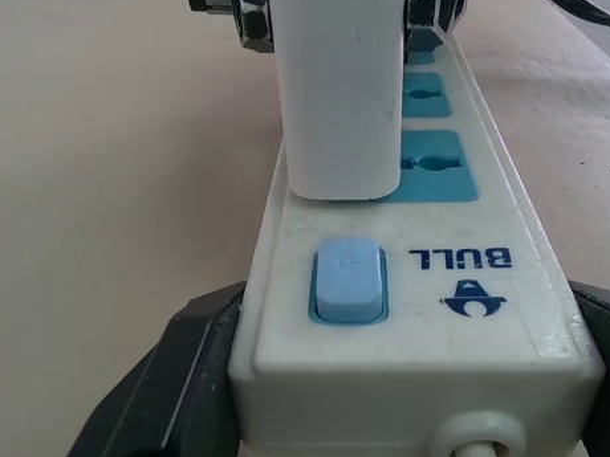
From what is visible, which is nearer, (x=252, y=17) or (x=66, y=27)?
(x=252, y=17)

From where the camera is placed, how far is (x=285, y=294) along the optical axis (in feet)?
0.286

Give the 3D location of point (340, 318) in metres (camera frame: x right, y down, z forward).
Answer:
(0.006, 0.014, 0.081)

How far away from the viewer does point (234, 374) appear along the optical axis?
3.03 inches

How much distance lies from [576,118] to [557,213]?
0.074m

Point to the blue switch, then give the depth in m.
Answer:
(346, 282), 0.084 m

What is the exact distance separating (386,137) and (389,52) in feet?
0.053

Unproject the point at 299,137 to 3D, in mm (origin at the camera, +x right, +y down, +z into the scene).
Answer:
(-1, -17, 99)

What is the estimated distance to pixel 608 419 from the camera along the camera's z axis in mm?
72

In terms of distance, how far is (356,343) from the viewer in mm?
77

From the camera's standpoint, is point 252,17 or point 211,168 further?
point 211,168

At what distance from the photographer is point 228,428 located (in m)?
0.078

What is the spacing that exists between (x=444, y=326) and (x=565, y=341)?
1.8cm

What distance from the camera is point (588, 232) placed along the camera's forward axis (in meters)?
0.149

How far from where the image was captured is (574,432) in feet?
0.257

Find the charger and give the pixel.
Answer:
(333, 66)

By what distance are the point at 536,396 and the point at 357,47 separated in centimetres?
6.2

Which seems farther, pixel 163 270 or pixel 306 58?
pixel 163 270

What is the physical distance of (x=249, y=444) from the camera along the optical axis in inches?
3.39
